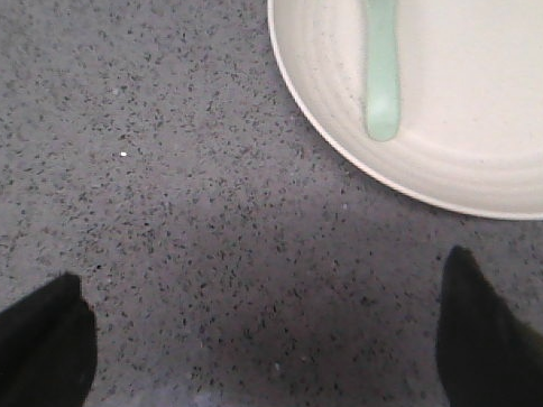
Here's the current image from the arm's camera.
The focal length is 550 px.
<question>the depth at the point at x=472, y=68?
[A] 112 millimeters
[B] 293 millimeters
[C] 181 millimeters
[D] 69 millimeters</question>
<answer>B</answer>
<question>How far back from the point at x=468, y=257 is the point at x=108, y=240 along the optical axis?
[A] 371 millimeters
[B] 179 millimeters</question>
<answer>B</answer>
<question>camera to the point at x=487, y=286 distance pls
[A] 95 millimeters
[B] 191 millimeters</question>
<answer>A</answer>
<question>Tell me how far into the scene the point at x=174, y=62 sits, measured from the camera.
[A] 579 millimeters
[B] 314 millimeters</question>
<answer>B</answer>
